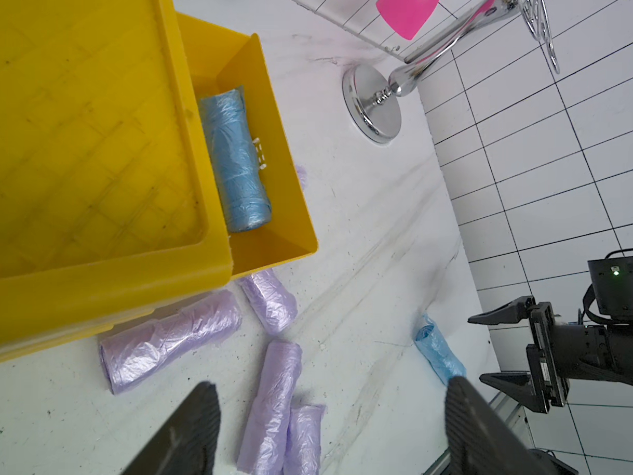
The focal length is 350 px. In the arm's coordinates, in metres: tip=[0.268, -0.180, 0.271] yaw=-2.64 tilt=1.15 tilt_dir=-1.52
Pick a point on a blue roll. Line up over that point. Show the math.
Blue roll: at (246, 203)
Going straight down, the gripper lands at: (82, 395)
Error right in the picture ≈ 0.054 m
Error up in the picture ≈ 0.125 m
Picture right, in the arm's axes = (cos(yaw), sin(yaw)) = (cos(-2.64), sin(-2.64)) = (-0.877, -0.481)
Picture up, in the arm's axes = (-sin(yaw), cos(yaw)) = (0.481, -0.877)
Move = error right × picture right + error up × picture up = 0.054 × (-0.877, -0.481) + 0.125 × (0.481, -0.877) = (0.013, -0.136) m
Target = tip + move = (0.268, -0.180) + (0.013, -0.136) = (0.281, -0.316) m
Length of the move = √(0.013² + (-0.136)²) = 0.137 m
Lined up already (within 0.02 m)? 0.137 ≥ 0.02, so no
